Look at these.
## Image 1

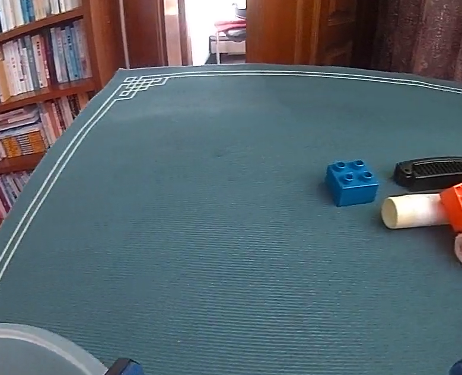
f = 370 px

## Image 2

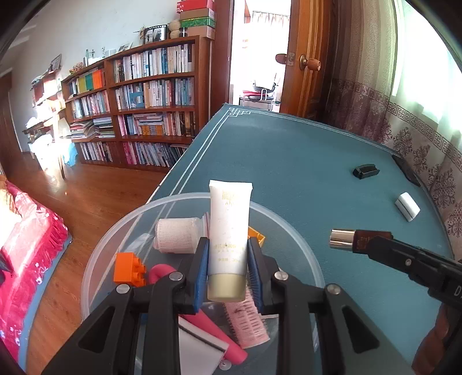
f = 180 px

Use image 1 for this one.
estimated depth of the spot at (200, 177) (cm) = 31.5
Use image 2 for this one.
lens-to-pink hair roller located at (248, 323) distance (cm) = 11.3
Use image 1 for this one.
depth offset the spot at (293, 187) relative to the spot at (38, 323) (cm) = 8.7
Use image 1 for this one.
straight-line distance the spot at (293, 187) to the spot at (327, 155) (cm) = 6.0
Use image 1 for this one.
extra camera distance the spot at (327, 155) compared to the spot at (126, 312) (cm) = 11.9
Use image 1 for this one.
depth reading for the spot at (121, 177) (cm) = 32.7
